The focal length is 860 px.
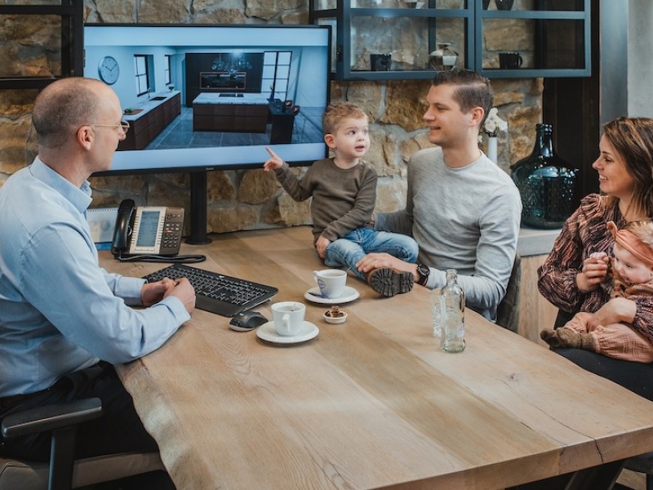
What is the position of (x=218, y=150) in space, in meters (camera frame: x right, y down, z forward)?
(-0.40, -0.35, 3.20)

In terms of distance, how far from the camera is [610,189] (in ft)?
7.90

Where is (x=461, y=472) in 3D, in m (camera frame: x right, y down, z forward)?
(0.21, 0.36, 1.36)

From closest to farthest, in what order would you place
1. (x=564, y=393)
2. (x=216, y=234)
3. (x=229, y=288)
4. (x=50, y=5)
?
1. (x=564, y=393)
2. (x=229, y=288)
3. (x=50, y=5)
4. (x=216, y=234)

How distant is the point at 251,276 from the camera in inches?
105

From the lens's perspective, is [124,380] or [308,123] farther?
[308,123]

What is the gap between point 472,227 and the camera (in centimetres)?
275

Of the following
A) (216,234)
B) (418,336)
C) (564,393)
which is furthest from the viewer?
(216,234)

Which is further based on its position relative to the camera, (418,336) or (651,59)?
(651,59)

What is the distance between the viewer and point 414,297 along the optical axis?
237cm

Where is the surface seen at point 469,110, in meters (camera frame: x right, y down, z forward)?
(0.46, -0.43, 2.77)

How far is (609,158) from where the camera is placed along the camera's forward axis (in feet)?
7.85

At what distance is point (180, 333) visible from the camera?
208 centimetres

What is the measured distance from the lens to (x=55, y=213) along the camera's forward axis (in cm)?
191

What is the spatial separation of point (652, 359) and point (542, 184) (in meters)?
1.42

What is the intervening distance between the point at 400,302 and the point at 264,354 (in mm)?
527

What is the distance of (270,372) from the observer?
180cm

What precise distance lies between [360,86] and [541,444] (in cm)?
235

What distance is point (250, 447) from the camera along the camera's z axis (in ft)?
4.74

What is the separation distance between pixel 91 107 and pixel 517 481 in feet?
4.36

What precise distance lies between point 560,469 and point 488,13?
242cm

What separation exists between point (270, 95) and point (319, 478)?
83.1 inches

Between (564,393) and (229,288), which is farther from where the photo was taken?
(229,288)
